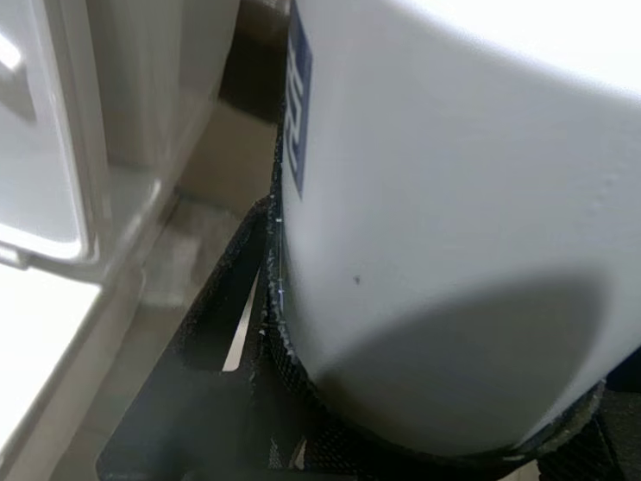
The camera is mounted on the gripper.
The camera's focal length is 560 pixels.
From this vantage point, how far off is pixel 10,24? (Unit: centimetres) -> 22.5 centimetres.
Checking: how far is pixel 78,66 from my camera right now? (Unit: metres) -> 0.247 metres.
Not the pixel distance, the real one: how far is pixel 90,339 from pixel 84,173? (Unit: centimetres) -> 13.3 centimetres.
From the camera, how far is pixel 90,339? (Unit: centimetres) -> 37.3 centimetres.
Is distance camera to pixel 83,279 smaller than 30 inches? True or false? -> True.
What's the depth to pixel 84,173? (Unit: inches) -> 11.5 inches.
